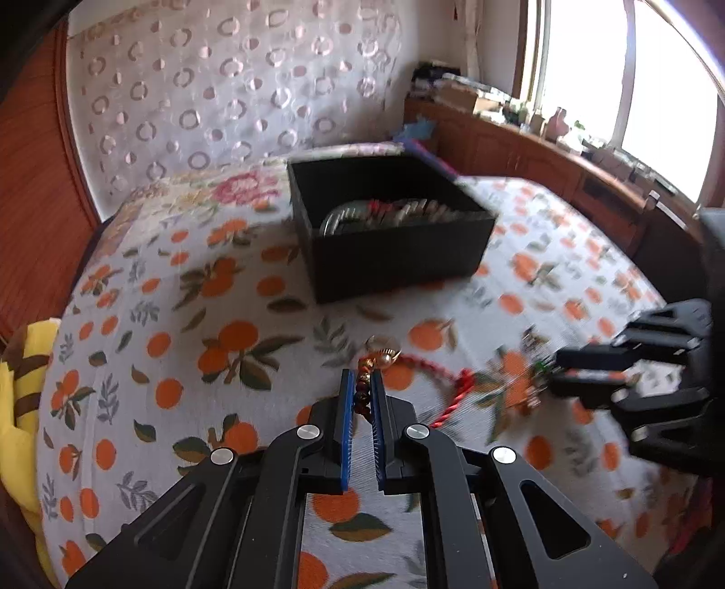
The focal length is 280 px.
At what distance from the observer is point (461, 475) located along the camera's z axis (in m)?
0.060

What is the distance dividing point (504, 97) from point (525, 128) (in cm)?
27.8

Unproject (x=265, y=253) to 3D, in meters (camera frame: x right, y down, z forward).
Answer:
(-0.079, -0.045, 0.217)

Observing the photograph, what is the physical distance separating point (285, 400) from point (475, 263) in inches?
6.39

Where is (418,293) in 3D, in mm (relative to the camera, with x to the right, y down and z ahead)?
(39, -10, 192)

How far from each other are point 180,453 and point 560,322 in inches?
10.62

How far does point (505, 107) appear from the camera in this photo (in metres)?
1.282

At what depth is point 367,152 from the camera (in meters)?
1.172

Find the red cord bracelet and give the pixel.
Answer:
(446,384)

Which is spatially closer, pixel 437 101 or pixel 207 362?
pixel 207 362

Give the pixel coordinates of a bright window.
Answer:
[640,77]

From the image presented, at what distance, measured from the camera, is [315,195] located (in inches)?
9.34

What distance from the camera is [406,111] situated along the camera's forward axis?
1.799 meters

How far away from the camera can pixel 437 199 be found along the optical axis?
225 millimetres

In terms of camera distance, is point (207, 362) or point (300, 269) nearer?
point (207, 362)

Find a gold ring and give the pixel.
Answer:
[384,355]

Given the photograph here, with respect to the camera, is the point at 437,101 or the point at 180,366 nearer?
the point at 180,366

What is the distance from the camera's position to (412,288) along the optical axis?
0.195 m

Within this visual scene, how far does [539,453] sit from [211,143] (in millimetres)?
2128

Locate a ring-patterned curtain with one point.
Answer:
(204, 104)

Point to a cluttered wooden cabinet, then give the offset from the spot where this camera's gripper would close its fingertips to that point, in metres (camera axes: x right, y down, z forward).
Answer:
[520,144], offset (0.825, -0.885, 0.962)

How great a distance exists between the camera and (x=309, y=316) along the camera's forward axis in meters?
0.176
